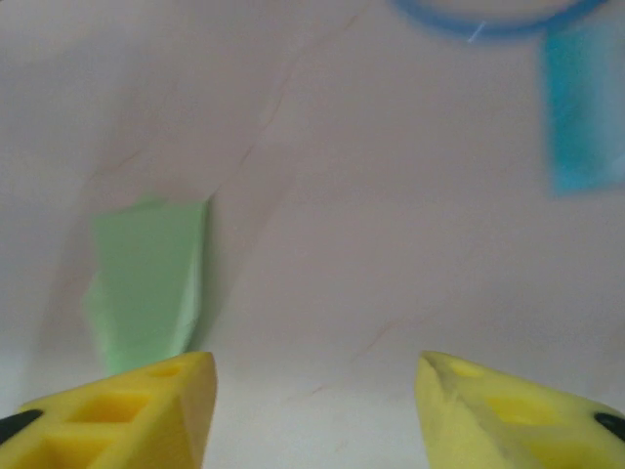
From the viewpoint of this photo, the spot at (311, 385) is 24.5 cm away.
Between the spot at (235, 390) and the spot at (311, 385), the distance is 5.9 cm.
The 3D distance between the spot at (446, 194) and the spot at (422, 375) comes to 15.7 cm.
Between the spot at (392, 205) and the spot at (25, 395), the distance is 39.1 cm.
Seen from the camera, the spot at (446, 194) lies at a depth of 22.8 cm.
